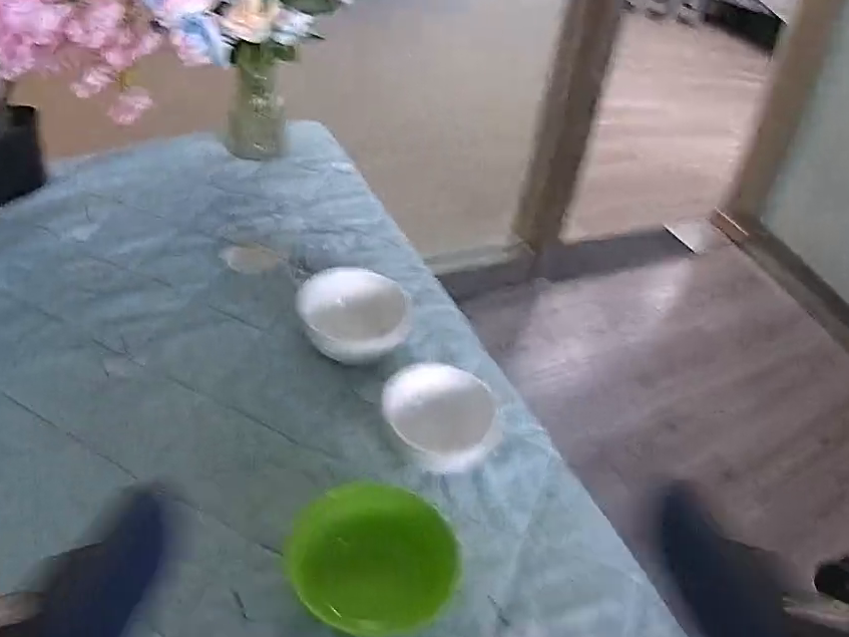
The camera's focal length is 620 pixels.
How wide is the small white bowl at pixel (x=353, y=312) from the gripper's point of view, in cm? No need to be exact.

12

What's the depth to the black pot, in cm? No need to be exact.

72

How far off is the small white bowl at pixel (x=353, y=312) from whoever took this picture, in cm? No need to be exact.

69

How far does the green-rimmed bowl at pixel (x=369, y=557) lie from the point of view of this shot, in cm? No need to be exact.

46

